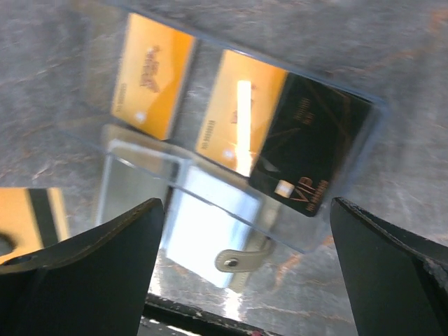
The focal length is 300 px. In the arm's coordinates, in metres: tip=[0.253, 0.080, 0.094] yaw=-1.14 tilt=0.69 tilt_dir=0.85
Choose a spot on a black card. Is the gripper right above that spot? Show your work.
Black card: at (311, 147)
Going straight down, the gripper lands at: (279, 168)
Gap right in the picture ≈ 0.022 m
Gap up in the picture ≈ 0.016 m
Picture right, in the arm's axes = (cos(yaw), sin(yaw)) = (cos(-1.14), sin(-1.14)) = (0.418, -0.909)
Picture up, in the arm's axes = (-sin(yaw), cos(yaw)) = (0.909, 0.418)
Move = gap right × picture right + gap up × picture up = 0.022 × (0.418, -0.909) + 0.016 × (0.909, 0.418) = (0.024, -0.013) m
New position = tip + move = (0.253, 0.080) + (0.024, -0.013) = (0.277, 0.067) m
Distance to move = √(0.024² + (-0.013)²) = 0.027 m
Lined up (within 0.02 m)? 0.027 ≥ 0.02, so no
